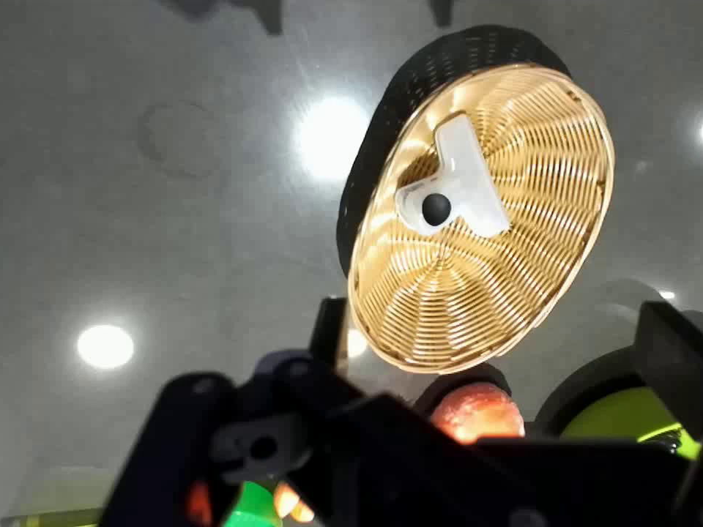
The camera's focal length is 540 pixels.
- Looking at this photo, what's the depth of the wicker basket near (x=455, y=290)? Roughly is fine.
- Roughly 44 centimetres.
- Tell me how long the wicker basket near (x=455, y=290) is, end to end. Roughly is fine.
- Roughly 23 centimetres.
